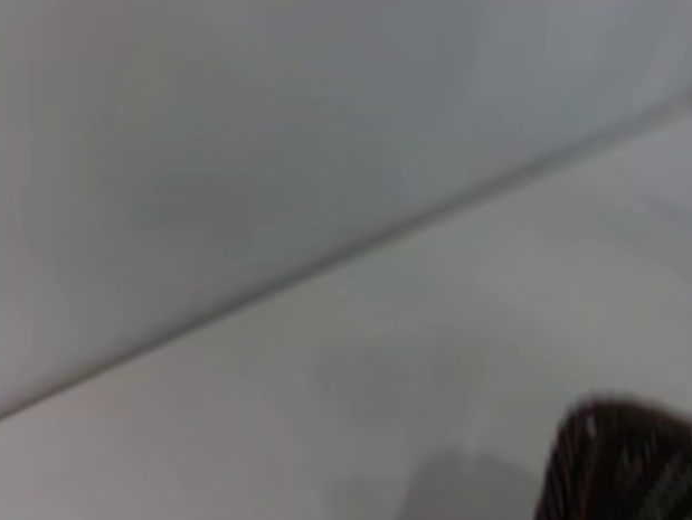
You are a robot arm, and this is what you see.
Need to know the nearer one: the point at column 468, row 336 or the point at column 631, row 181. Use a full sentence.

The point at column 468, row 336 and the point at column 631, row 181 differ in depth, and the closer of them is the point at column 468, row 336.

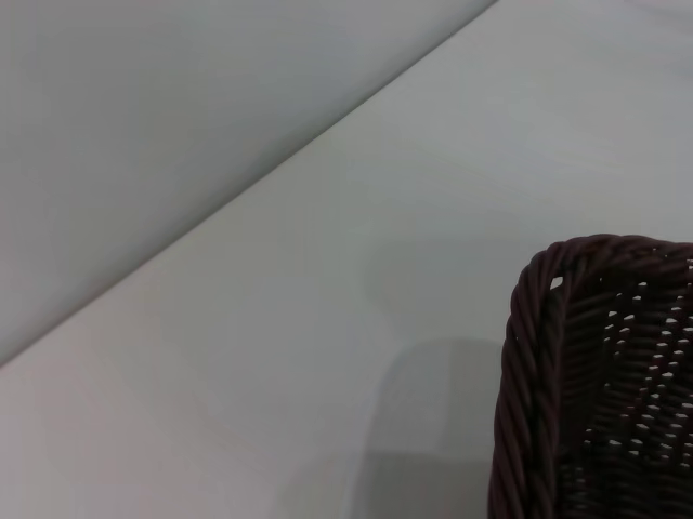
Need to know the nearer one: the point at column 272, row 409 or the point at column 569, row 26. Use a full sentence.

The point at column 272, row 409 and the point at column 569, row 26 differ in depth, and the closer of them is the point at column 272, row 409.

